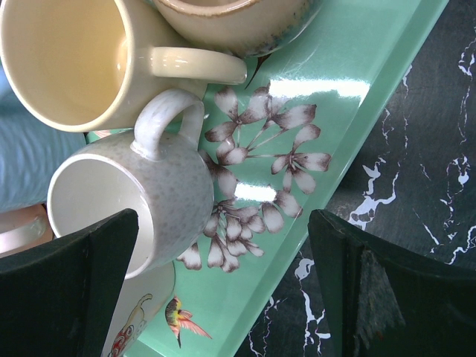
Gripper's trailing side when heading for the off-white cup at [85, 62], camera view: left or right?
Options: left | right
right
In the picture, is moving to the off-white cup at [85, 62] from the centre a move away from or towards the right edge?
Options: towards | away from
away from
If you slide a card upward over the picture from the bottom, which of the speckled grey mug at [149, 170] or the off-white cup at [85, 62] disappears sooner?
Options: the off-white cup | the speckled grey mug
the speckled grey mug
